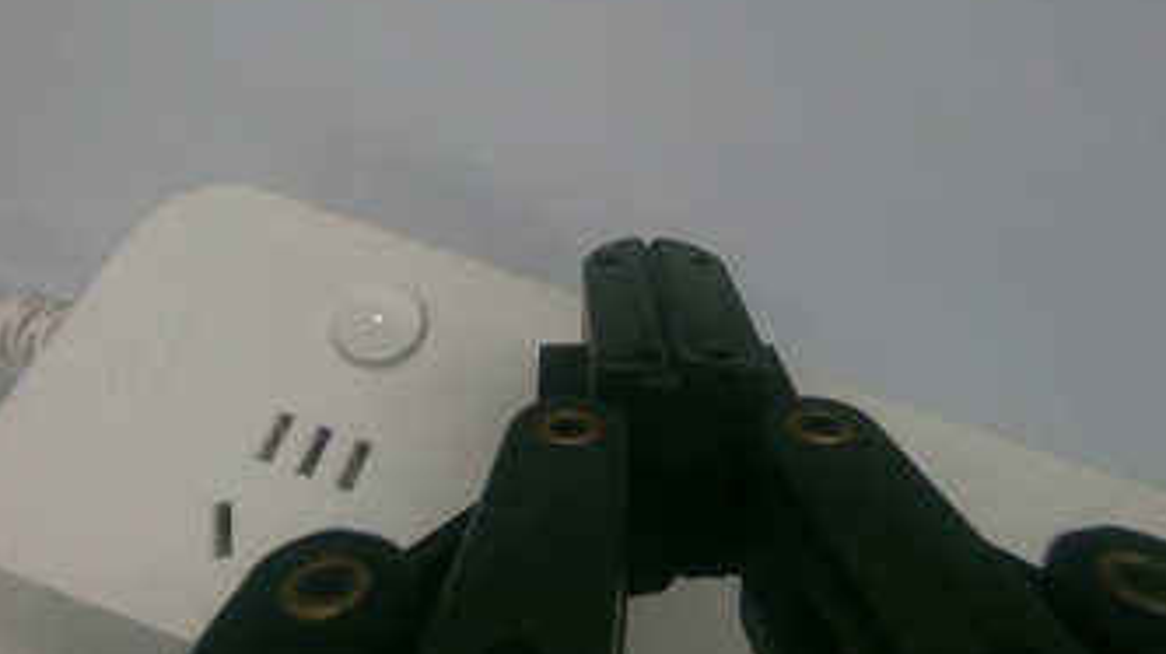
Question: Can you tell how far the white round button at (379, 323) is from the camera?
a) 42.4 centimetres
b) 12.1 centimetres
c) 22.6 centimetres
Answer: b) 12.1 centimetres

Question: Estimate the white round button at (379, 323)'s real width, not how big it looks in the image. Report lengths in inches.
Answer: 0.5 inches

